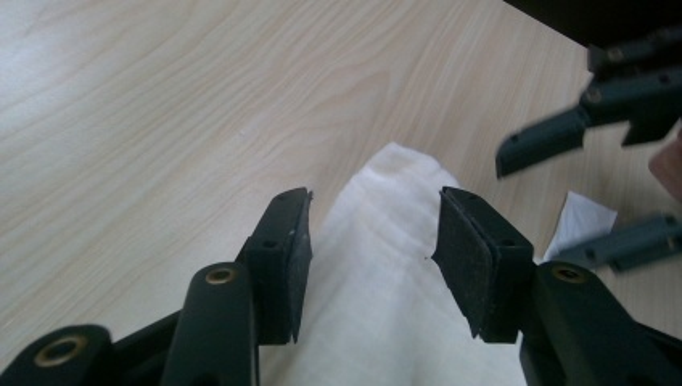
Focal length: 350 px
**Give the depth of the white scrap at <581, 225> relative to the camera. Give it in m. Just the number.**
0.218

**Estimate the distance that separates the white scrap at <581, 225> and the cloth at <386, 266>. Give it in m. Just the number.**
0.139

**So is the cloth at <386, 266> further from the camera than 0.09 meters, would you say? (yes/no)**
yes

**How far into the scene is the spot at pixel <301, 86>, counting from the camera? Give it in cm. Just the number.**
21.6

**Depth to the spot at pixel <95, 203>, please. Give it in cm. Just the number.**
15.1

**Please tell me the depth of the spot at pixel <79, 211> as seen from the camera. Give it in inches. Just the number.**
5.8

